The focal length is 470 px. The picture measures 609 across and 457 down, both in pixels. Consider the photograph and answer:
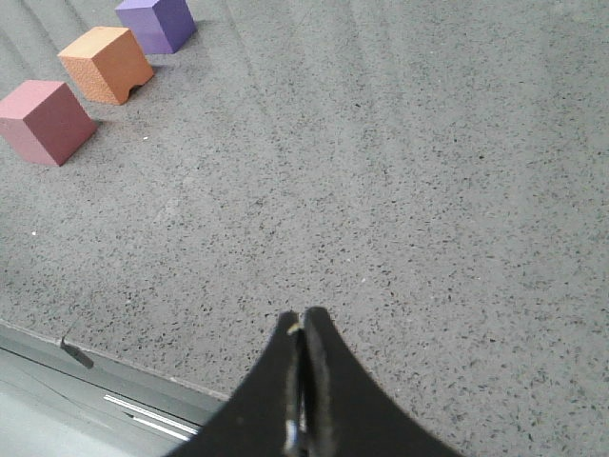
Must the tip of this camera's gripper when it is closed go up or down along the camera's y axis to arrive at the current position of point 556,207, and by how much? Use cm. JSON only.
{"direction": "up", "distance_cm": 3.8}

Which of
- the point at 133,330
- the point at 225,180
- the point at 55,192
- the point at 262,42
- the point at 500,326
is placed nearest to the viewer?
the point at 500,326

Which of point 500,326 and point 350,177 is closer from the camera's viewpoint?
point 500,326

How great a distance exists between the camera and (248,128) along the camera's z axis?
0.439 meters

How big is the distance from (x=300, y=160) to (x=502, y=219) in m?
0.164

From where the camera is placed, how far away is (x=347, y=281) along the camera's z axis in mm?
298

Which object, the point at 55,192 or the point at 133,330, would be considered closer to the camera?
the point at 133,330

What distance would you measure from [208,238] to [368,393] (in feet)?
0.950

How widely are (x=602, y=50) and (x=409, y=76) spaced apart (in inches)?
6.13

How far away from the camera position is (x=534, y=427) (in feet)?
0.720

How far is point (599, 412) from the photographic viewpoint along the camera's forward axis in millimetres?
217

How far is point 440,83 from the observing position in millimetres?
414

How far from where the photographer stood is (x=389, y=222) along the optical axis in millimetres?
322

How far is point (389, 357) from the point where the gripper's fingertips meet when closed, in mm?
156

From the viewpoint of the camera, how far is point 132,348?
11.95 inches

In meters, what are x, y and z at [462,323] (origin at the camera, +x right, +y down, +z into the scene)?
(0.090, 0.059, 0.262)

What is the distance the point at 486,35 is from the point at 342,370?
0.445 m

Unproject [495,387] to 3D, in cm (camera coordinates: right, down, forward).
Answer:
(9.6, 8.5, 23.5)

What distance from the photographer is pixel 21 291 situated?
36.5cm

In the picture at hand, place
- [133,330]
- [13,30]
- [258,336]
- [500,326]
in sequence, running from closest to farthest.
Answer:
[500,326], [258,336], [133,330], [13,30]

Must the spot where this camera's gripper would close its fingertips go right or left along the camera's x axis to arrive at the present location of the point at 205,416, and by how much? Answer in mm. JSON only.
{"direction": "left", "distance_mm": 65}

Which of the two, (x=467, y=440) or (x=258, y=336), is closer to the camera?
(x=467, y=440)

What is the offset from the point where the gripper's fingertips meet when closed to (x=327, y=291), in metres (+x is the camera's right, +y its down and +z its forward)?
(0.014, 0.015, 0.180)

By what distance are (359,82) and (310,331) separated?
15.00 inches

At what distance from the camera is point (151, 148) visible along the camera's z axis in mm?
456

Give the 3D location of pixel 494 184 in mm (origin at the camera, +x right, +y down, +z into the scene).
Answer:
(132, -23, 322)

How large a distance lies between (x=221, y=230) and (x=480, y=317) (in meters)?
0.192
